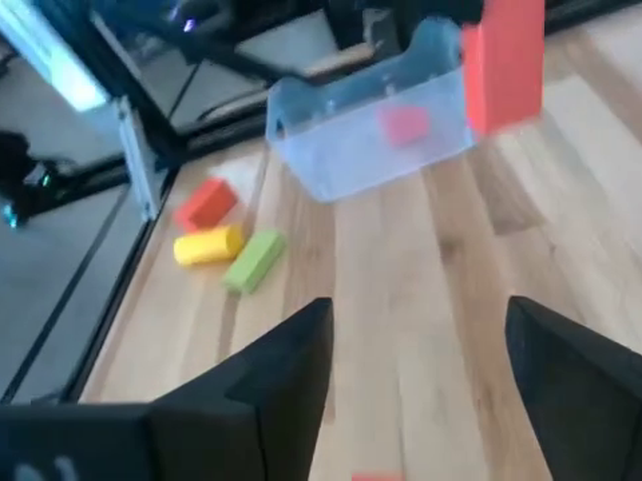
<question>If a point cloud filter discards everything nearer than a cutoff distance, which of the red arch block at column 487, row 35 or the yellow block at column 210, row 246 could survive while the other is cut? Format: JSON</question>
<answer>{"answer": "the yellow block"}</answer>
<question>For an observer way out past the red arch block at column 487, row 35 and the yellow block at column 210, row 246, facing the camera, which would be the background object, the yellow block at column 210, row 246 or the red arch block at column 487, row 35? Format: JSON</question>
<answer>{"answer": "the red arch block"}</answer>
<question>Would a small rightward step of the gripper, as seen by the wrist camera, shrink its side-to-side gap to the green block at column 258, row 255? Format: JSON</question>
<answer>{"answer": "no"}</answer>
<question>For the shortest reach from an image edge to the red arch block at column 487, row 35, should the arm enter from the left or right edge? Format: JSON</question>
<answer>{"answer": "right"}</answer>
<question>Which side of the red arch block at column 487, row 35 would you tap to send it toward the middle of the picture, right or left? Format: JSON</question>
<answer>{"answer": "right"}</answer>
